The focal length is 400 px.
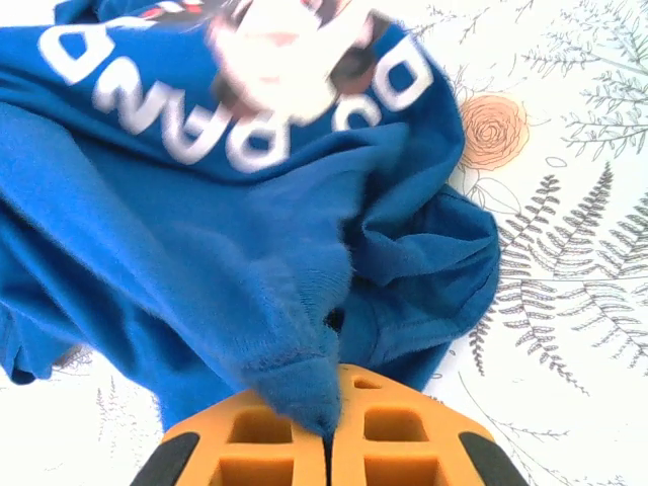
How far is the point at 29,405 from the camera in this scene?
1.191 ft

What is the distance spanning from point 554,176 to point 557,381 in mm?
93

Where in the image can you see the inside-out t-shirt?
[203, 273]

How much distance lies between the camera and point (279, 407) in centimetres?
7.1

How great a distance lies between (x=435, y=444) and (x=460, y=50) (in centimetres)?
20.7

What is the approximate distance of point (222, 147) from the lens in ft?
0.550

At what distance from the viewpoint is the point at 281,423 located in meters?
0.073

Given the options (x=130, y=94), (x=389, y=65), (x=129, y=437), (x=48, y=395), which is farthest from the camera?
(x=48, y=395)

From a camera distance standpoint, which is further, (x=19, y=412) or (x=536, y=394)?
(x=19, y=412)

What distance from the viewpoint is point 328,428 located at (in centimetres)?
6.5

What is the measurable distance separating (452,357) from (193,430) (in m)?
0.162

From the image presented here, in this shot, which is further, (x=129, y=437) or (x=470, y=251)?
(x=129, y=437)

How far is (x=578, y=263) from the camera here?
0.583 ft

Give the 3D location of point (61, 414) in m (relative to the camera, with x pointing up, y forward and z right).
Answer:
(-0.149, 0.341, -0.227)

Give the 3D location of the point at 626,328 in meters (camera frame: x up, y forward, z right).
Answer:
(-0.037, 0.168, 0.128)

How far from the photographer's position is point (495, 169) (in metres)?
0.197

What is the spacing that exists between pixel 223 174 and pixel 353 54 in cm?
8.2

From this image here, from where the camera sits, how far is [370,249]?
167mm
